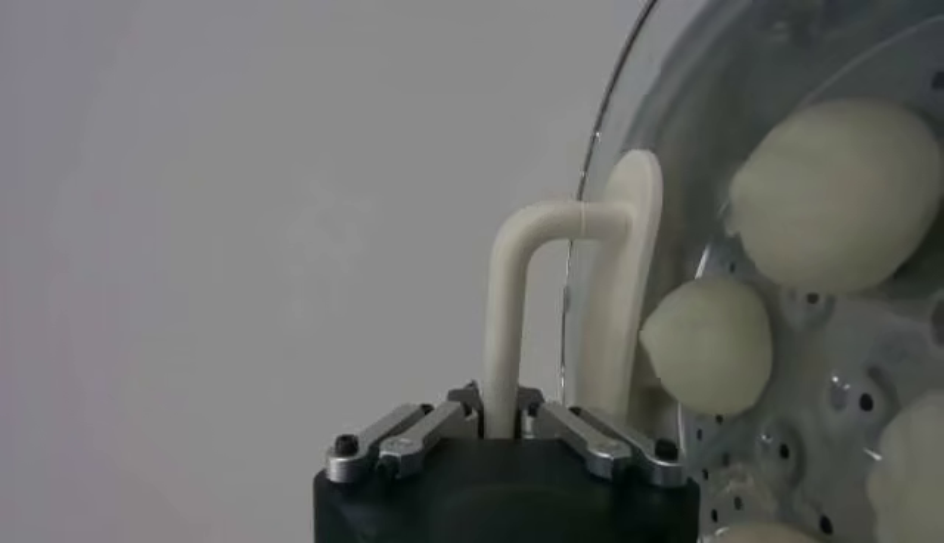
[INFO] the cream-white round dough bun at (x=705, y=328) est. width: 0.06 metres.
